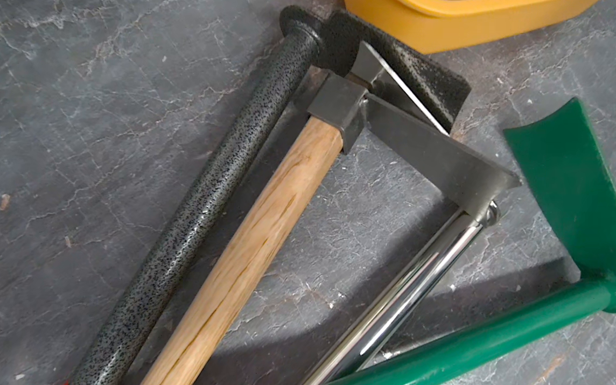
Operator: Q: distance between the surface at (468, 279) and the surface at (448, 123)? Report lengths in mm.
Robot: 109
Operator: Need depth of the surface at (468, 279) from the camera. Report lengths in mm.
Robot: 249
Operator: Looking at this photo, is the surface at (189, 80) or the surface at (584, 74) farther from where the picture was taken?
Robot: surface at (584, 74)
